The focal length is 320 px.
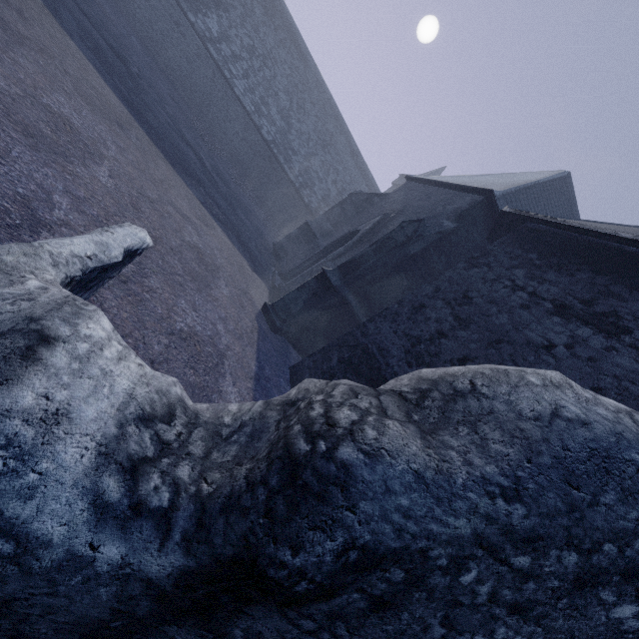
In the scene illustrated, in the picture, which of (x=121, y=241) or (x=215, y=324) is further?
(x=215, y=324)

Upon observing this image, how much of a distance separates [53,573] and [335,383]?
116 centimetres

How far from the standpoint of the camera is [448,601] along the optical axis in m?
1.19

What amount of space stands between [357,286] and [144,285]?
6484 millimetres

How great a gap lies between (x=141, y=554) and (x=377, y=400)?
1003 mm

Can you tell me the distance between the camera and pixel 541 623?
4.16ft

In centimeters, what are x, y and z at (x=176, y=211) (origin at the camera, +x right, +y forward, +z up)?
(-371, 828, 281)

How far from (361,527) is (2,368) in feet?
3.74

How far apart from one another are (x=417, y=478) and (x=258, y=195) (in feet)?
77.5

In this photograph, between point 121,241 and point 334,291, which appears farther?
point 334,291

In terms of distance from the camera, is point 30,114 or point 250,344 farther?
point 250,344

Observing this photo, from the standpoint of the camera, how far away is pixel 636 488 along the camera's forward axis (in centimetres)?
115

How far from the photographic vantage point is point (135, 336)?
440 centimetres

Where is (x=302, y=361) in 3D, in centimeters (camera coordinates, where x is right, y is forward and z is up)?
(-50, 909, -121)

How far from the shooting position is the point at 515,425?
1302 millimetres

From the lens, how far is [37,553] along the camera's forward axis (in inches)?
34.7

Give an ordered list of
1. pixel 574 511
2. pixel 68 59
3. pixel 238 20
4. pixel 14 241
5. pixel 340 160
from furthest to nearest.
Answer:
1. pixel 340 160
2. pixel 238 20
3. pixel 68 59
4. pixel 14 241
5. pixel 574 511

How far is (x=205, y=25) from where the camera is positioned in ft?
60.6

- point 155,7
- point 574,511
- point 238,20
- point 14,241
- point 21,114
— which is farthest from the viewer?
point 238,20

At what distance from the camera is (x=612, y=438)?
1.25 meters

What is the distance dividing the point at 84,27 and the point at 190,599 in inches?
597

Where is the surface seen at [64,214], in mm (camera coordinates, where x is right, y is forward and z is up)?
(-3605, 4516, 1489)

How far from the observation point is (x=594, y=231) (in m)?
5.74
